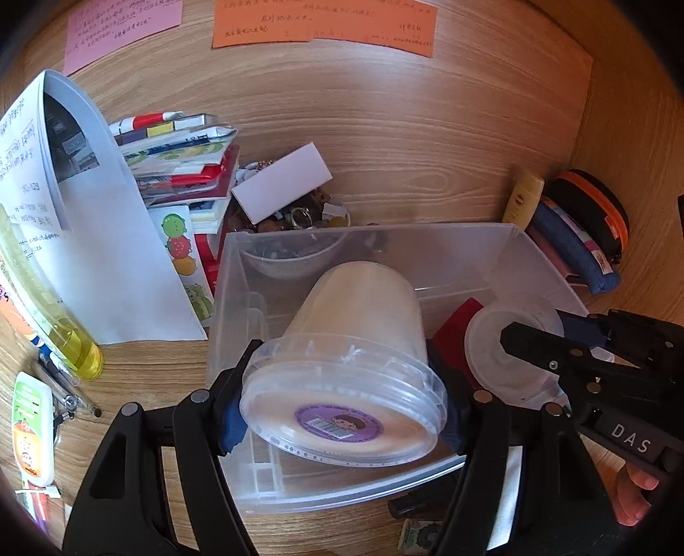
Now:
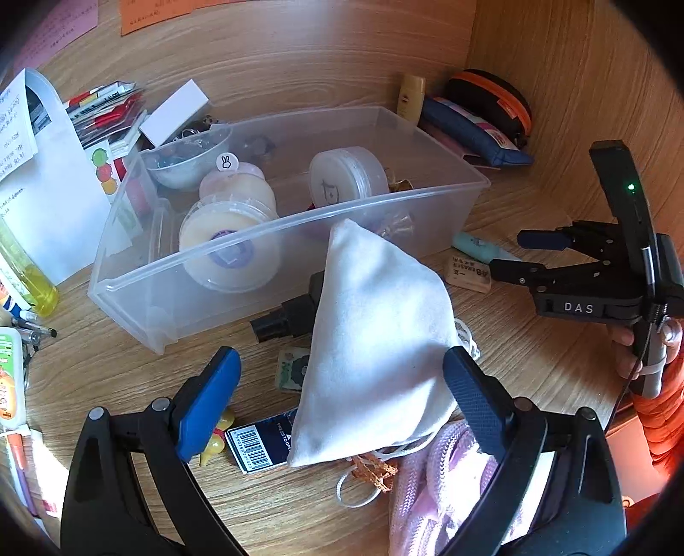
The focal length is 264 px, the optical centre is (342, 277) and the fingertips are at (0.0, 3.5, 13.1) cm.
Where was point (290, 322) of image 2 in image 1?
[431, 504]
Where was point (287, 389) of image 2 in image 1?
[411, 552]
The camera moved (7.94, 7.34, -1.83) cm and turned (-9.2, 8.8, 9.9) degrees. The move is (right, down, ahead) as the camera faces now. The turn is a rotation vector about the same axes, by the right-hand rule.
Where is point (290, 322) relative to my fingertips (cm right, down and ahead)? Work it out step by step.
Same point in image 1: (431, 504)
Lens distortion: too large to triangulate
Depth ~ 14.2 cm
Right of the camera = (x - centre x) * depth / focal length = (290 - 342) * 14.2 / 264 = -2.8 cm
Down from the camera = (y - centre y) * depth / focal length = (322 - 277) * 14.2 / 264 = 2.4 cm
From the fingertips = (right, down, depth) - fingertips = (-2.8, 2.4, 14.2) - (0.0, 3.5, 13.1) = (-2.8, -1.1, 1.1) cm
Is that point where the fingertips would close? maybe
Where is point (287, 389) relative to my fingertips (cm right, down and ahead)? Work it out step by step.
Same point in image 1: (411, 552)
Lens distortion: too large to triangulate
Depth ~ 13.3 cm
Right of the camera ~ -3.0 cm
Down from the camera ~ 6.2 cm
From the fingertips = (right, down, depth) - fingertips = (-3.0, 6.2, 13.3) - (0.0, 3.5, 13.1) = (-3.0, 2.7, 0.2) cm
Is that point where the fingertips would close? no
